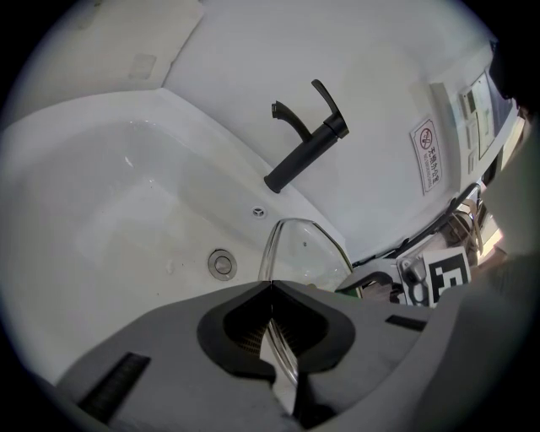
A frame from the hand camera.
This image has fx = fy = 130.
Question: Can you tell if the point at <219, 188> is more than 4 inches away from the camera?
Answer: yep

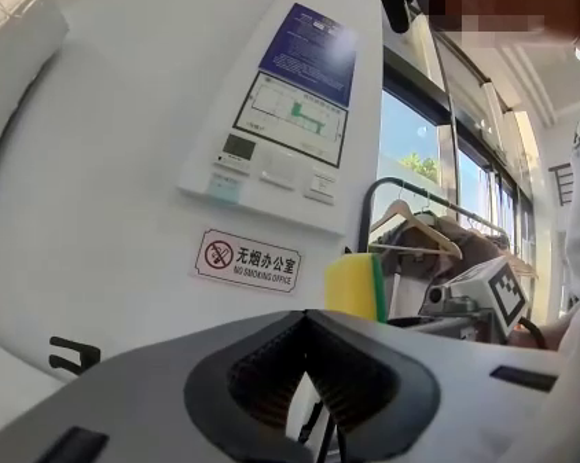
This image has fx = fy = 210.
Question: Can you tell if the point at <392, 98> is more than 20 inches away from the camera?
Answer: yep

